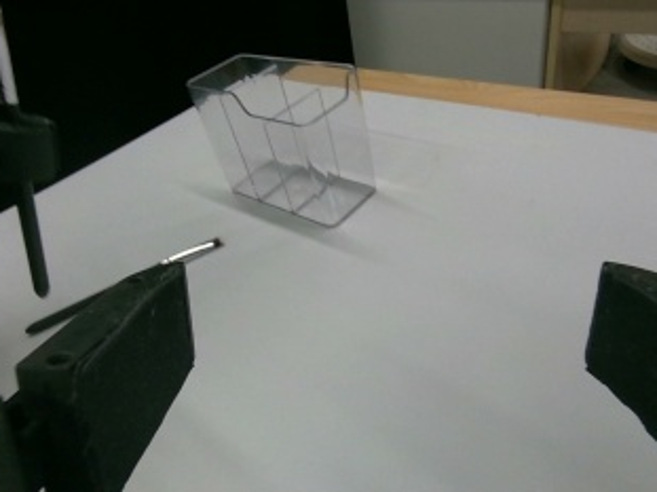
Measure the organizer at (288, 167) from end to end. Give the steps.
True span ~ 12.5 cm
Opposite edges: (269, 57), (295, 213)
Span in pixels = sqrt((295 - 269)**2 + (213 - 57)**2) = 158 px
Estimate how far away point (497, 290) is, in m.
0.273
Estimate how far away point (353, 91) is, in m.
0.309
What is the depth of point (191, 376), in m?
0.267
